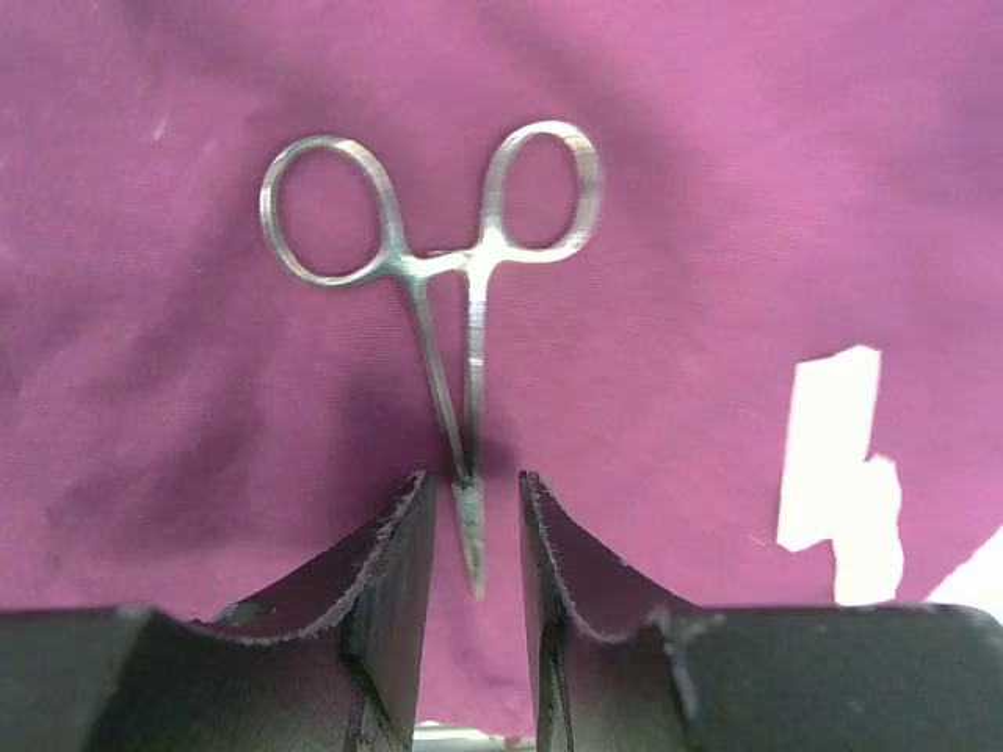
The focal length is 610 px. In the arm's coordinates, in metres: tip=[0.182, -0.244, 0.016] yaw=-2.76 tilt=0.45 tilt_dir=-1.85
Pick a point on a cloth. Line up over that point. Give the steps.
Cloth: at (210, 414)
Where the gripper would land: (473, 470)
Offset right in the picture ≈ -0.055 m
Offset up in the picture ≈ 0.026 m
Picture right, in the arm's axes = (cos(yaw), sin(yaw)) = (cos(-2.76), sin(-2.76)) = (-0.928, -0.372)
Picture up, in the arm's axes = (-sin(yaw), cos(yaw)) = (0.372, -0.928)
Move = offset right * picture right + offset up * picture up = -0.055 * (-0.928, -0.372) + 0.026 * (0.372, -0.928) = (0.061, -0.004) m
Goal = tip + move = (0.182, -0.244) + (0.061, -0.004) = (0.243, -0.248) m
Distance to move = sqrt(0.061^2 + (-0.004)^2) = 0.061 m
Lined up already (within 0.02 m)? 0.061 >= 0.02, so no
